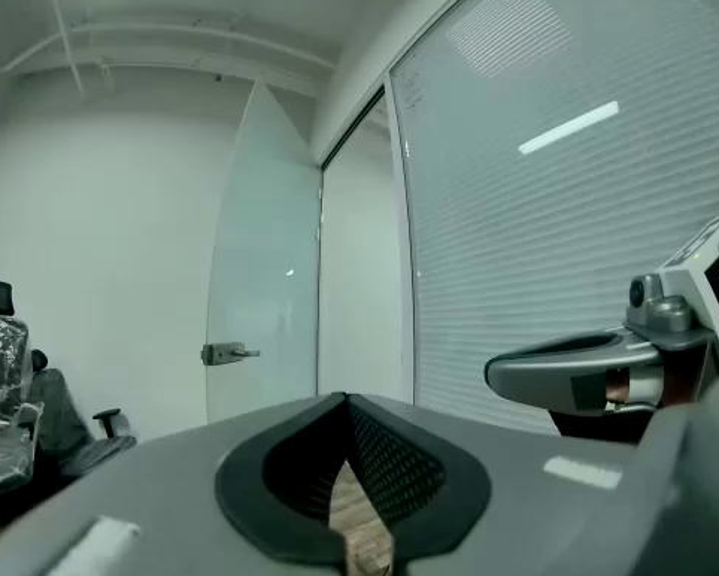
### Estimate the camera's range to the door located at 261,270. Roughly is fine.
Roughly 89 centimeters.

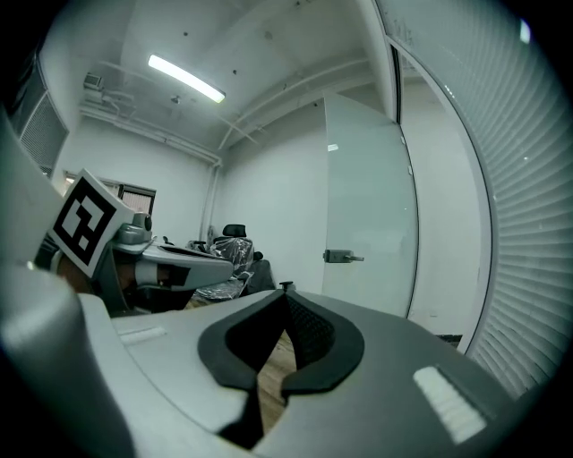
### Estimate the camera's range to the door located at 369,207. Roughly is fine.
Roughly 74 centimeters.

